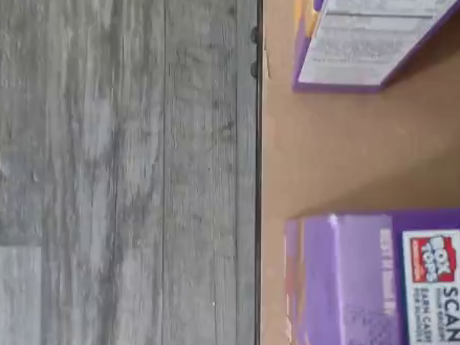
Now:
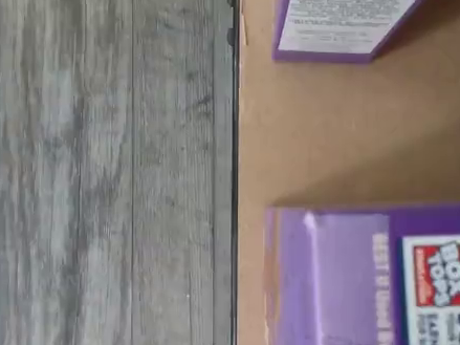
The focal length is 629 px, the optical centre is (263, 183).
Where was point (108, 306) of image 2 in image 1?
[141, 313]
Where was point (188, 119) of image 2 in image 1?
[213, 142]
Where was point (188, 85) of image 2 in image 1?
[213, 112]
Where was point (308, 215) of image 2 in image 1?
[331, 215]
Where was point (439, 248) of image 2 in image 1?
[429, 239]
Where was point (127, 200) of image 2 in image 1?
[158, 216]
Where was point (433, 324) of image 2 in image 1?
[425, 296]
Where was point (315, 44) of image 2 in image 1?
[331, 77]
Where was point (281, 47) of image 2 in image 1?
[300, 80]
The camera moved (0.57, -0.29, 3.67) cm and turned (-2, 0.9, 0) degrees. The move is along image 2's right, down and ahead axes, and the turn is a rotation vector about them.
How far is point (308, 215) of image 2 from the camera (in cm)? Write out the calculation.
Match in image 1: (331, 215)
Lens distortion: small
With the camera's turn undone = (331, 215) rotated by (2, -0.9, 0) degrees = (321, 193)
Parallax in y = 193 - 215 = -22 px
Pixels from centre = 193 - 183 = 10 px
Depth = (focal length * move down - pixels from centre * move ahead) / parallax = (629 * (-0.29) - 10 * 3.67) / (-22) = (-182.41 - 36.7) / (-22) = -219.11 / (-22) = 10.0 cm
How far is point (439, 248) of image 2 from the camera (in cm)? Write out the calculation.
Match in image 1: (429, 239)
Lens distortion: small
With the camera's turn undone = (429, 239) rotated by (2, -0.9, 0) degrees = (418, 217)
Parallax in y = 217 - 248 = -31 px
Pixels from centre = 217 - 183 = 34 px
Depth = (focal length * move down - pixels from centre * move ahead) / parallax = (629 * (-0.29) - 34 * 3.67) / (-31) = (-182.41 - 124.78) / (-31) = -307.19 / (-31) = 9.9 cm
